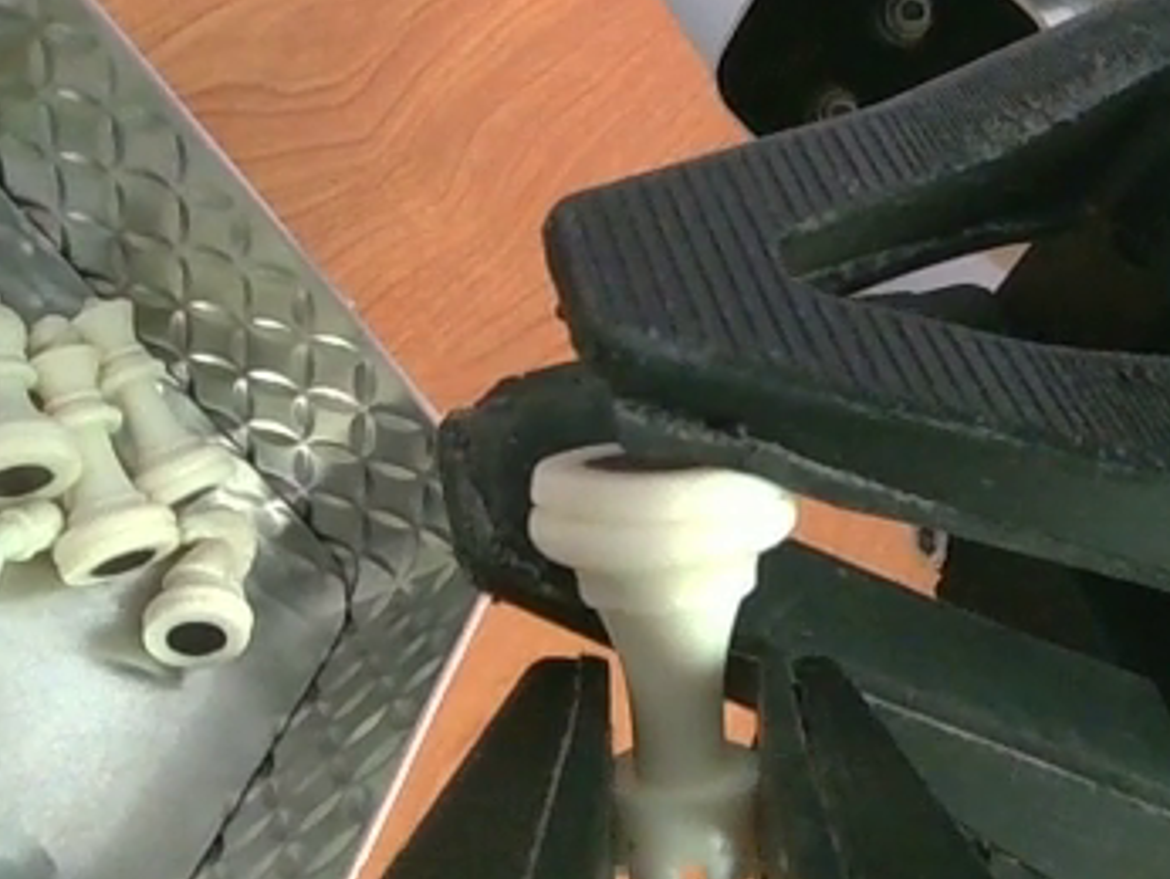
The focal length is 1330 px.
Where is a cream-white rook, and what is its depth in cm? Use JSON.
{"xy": [661, 542], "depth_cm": 8.2}
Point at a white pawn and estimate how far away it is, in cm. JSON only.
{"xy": [15, 458], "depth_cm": 20.5}
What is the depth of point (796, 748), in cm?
7.8
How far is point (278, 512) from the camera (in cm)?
25.7
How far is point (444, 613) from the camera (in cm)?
23.6
